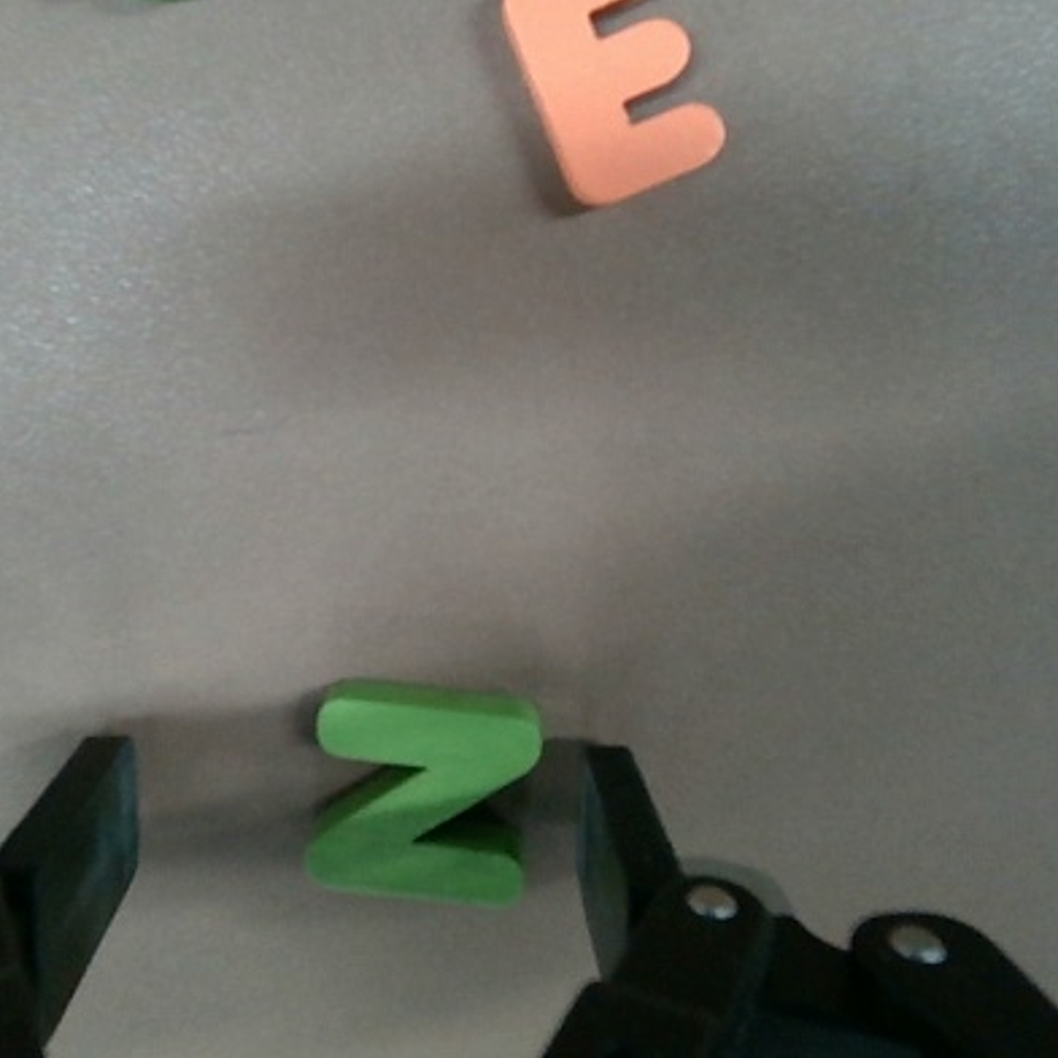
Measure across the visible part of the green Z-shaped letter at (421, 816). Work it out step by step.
Real size ≈ 3.1 cm
Opposite edges: (413, 898), (434, 688)
Apparent size = √((434 - 413)² + (898 - 688)²) = 211 px
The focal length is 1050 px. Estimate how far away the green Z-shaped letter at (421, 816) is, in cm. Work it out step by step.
Distance from the camera = focal length × real size / apparent size = 1050 × 3.1 / 211 = 15.4 cm
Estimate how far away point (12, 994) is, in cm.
8.8
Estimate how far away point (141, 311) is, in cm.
14.6
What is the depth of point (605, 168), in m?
0.135
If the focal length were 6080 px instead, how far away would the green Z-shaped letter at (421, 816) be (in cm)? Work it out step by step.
Distance from the camera = focal length × real size / apparent size = 6080 × 3.1 / 211 = 89.3 cm
